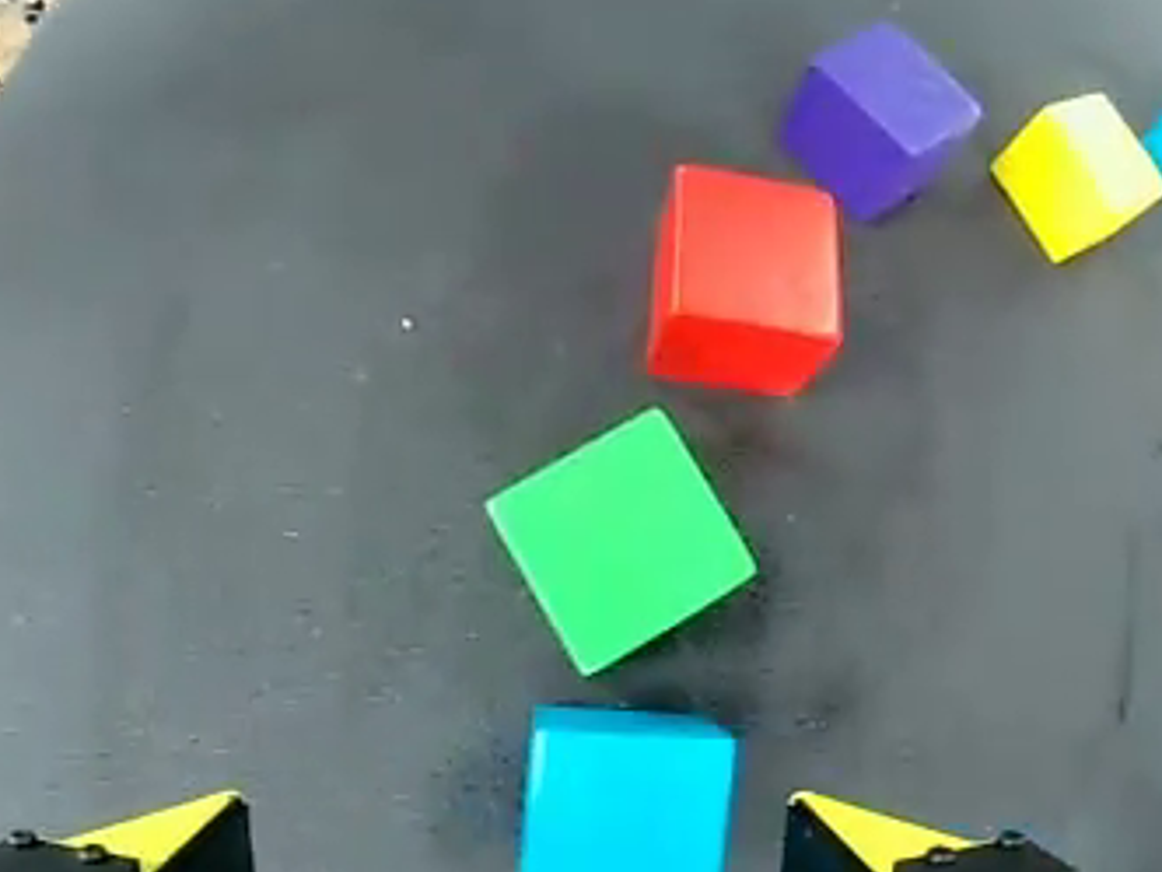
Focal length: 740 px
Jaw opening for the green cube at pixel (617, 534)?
approx. 3cm
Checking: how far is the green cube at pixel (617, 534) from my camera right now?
approx. 11cm
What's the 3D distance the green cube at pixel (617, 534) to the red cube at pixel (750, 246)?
approx. 5cm
